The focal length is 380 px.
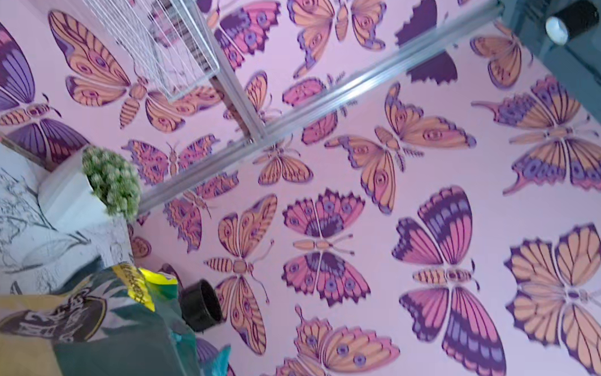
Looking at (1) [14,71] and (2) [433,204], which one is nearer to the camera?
(1) [14,71]

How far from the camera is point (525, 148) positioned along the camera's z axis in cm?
82.6

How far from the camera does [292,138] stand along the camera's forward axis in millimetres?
938

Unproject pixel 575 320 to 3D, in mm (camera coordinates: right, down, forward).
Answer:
(410, 196, 714)

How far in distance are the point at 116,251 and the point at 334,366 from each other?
1.639 ft

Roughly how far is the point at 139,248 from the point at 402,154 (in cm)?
64.9

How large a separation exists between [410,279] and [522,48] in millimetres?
486

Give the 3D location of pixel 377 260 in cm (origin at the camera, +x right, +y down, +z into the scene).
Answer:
(13.9, 13.4, 80.1)

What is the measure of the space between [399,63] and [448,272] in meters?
0.43

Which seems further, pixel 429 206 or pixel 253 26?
pixel 429 206

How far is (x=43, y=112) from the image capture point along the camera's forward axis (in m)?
0.58

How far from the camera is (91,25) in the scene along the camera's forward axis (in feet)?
1.70

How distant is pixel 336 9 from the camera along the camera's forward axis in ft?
2.46

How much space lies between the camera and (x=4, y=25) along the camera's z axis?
0.45 metres

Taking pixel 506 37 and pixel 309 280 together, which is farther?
pixel 506 37

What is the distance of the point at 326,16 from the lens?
74.9cm

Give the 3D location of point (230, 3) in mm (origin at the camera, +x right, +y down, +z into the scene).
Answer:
(-120, -284, 629)

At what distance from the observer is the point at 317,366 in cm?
74.9

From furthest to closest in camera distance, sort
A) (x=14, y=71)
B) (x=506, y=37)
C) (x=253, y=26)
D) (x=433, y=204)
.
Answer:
(x=506, y=37)
(x=433, y=204)
(x=253, y=26)
(x=14, y=71)

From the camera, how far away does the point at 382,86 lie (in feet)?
3.06

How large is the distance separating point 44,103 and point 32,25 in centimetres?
14.1

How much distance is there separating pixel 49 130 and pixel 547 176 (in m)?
0.89

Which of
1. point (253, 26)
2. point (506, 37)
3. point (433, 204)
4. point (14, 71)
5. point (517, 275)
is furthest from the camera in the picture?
point (506, 37)
